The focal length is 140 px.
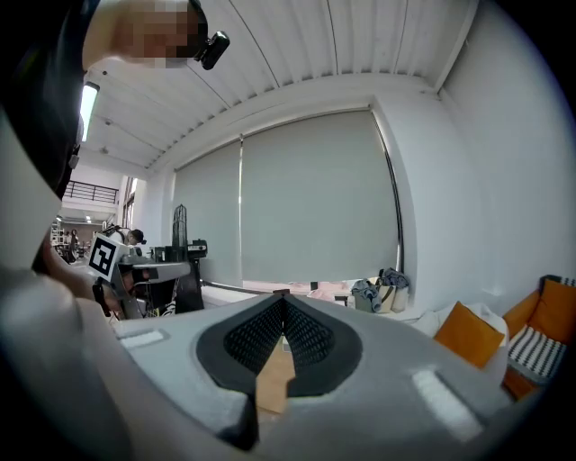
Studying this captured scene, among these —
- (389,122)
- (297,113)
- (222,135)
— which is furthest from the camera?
(222,135)

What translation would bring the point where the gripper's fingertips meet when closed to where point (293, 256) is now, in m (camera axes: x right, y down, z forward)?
(0.090, 0.218, 1.248)

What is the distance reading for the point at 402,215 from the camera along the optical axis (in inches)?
39.97

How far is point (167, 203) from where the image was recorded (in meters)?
1.958

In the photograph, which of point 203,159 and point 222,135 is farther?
point 203,159

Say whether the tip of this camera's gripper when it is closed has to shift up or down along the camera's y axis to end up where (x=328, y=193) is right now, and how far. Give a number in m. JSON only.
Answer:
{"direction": "up", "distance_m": 0.406}

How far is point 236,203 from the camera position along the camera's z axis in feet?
5.112

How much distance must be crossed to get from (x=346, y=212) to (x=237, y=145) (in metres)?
1.609

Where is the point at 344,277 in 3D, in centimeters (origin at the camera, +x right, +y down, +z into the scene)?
(56.8, 46.9, 121.6)

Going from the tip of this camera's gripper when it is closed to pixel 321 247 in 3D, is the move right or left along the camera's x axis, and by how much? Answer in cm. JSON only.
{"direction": "right", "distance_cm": 35.5}

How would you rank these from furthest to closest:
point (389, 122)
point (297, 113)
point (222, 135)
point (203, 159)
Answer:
1. point (203, 159)
2. point (222, 135)
3. point (297, 113)
4. point (389, 122)

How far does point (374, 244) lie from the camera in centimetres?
113.7

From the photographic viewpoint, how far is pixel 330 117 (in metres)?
1.250

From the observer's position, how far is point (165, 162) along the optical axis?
1829 millimetres

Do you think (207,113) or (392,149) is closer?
(392,149)

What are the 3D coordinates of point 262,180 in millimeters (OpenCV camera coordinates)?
(-262, -550, 1468)

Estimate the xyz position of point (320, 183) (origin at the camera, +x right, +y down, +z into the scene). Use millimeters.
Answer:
(349, -459, 1286)

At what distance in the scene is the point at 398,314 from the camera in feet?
2.748

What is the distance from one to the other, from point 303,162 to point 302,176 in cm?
16.4

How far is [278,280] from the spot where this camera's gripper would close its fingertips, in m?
1.384

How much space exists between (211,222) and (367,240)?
1829mm

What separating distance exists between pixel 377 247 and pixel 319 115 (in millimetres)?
1557

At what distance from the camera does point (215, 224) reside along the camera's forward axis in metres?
1.650

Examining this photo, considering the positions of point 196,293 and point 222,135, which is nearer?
point 196,293

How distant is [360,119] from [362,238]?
1314 mm

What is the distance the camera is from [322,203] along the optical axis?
1.281 meters

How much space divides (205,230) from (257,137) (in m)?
1.411
